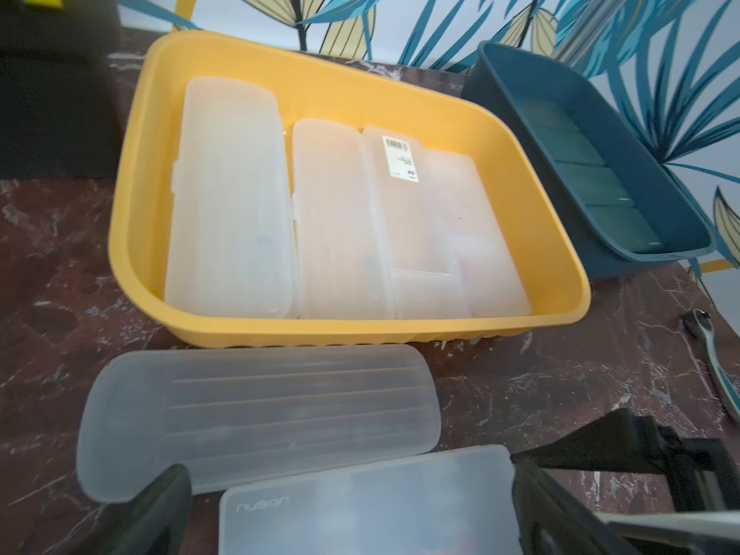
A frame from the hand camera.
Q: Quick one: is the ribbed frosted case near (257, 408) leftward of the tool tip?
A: yes
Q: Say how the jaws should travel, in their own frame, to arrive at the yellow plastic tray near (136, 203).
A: left by 0.121 meters, up by 0.046 meters, forward by 0.123 meters
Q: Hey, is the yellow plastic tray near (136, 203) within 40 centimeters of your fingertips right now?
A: yes
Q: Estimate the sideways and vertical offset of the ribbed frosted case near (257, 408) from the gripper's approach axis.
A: left by 0.059 meters, down by 0.068 meters
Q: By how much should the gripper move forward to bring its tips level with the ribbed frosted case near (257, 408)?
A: 0.090 meters
